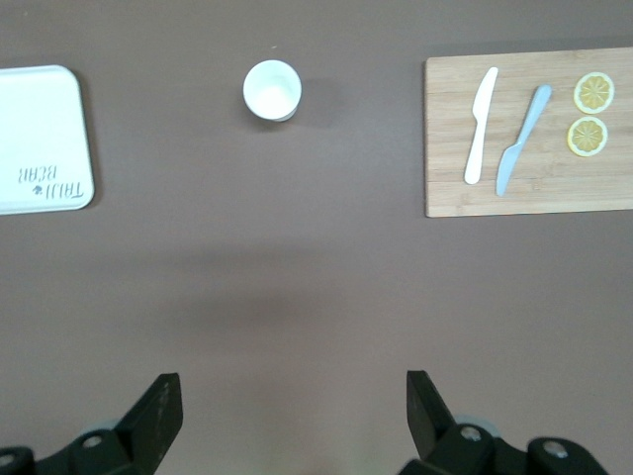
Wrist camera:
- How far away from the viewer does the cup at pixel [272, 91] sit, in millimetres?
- around 588 mm
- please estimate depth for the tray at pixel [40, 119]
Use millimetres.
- around 601 mm
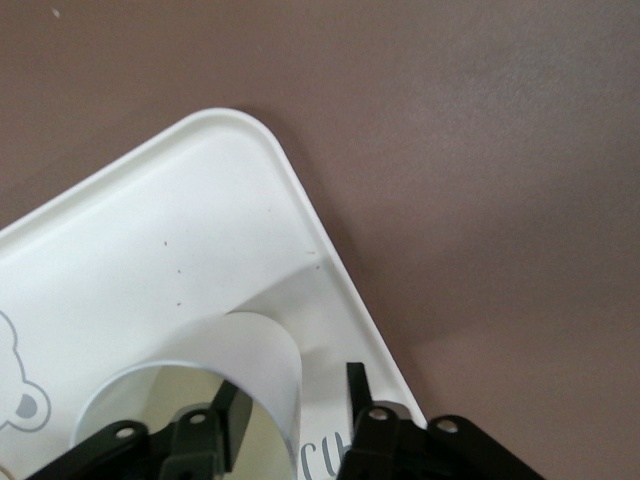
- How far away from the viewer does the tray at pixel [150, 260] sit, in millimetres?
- around 205 mm
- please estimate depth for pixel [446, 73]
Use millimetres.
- around 182 mm
